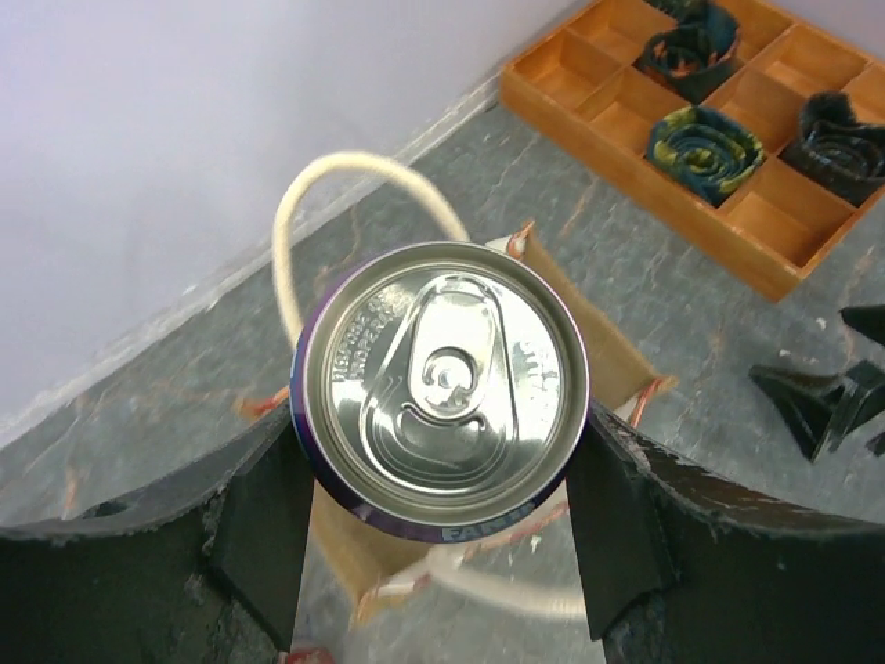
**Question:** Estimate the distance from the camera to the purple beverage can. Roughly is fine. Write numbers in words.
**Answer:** ten centimetres

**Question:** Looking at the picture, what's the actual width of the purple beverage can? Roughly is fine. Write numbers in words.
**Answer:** six centimetres

